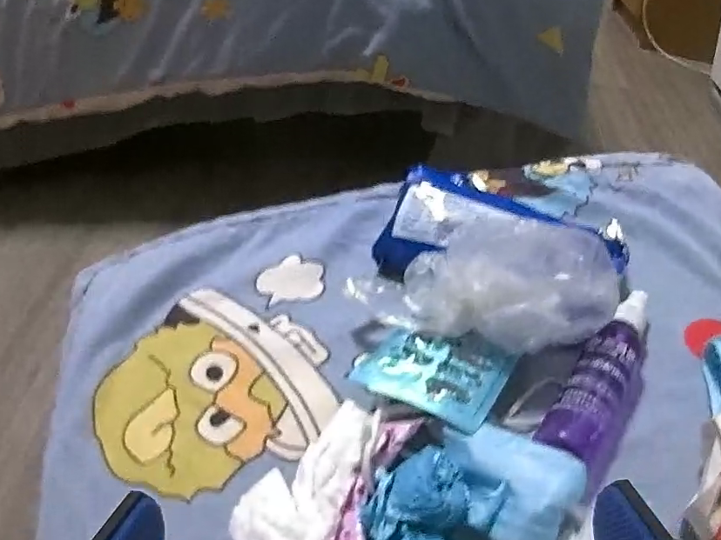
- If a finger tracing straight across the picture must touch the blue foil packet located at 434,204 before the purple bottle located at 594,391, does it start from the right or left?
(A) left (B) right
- (A) left
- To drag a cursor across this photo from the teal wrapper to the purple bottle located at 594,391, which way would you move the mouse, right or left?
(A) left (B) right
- (B) right
